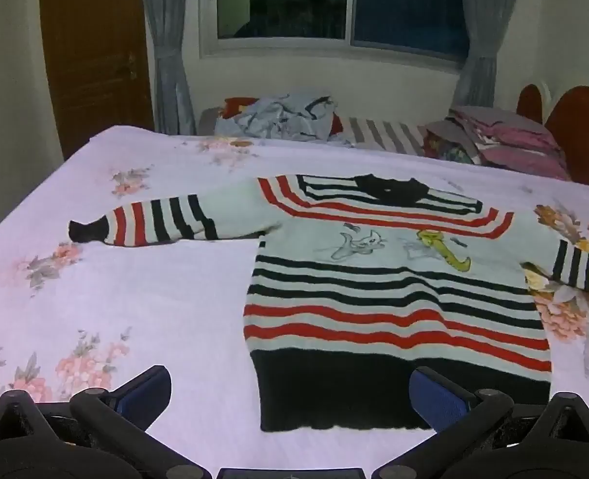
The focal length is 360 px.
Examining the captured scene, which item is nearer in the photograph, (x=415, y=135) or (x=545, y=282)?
(x=545, y=282)

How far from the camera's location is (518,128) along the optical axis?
1.36 meters

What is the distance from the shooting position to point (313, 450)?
314 mm

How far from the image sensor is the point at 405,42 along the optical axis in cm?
201.2

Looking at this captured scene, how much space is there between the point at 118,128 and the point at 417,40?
6.234 ft

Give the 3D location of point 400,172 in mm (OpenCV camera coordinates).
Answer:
(257, -167, 859)

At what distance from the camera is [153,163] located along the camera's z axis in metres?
0.84

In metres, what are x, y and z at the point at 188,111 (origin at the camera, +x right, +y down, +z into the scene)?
(-0.668, -0.832, 2.169)

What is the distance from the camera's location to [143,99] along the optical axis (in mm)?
2221

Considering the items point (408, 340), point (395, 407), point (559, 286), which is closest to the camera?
point (395, 407)

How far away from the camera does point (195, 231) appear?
0.59 metres

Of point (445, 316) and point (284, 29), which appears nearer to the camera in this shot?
point (445, 316)

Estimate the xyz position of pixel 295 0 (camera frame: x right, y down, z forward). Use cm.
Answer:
(0.6, -151.4, 193.9)

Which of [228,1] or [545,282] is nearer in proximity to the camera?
[545,282]

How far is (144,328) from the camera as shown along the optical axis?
0.43 meters

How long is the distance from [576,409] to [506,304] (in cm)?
49.9

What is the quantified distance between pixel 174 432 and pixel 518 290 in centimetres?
54.8

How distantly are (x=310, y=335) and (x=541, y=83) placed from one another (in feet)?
7.24

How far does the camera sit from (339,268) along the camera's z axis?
0.55 metres

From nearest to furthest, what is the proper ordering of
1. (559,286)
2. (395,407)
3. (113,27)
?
(395,407)
(559,286)
(113,27)

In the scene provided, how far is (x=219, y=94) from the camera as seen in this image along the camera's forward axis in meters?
2.22

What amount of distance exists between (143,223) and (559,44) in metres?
2.31

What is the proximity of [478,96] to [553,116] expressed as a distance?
0.59m
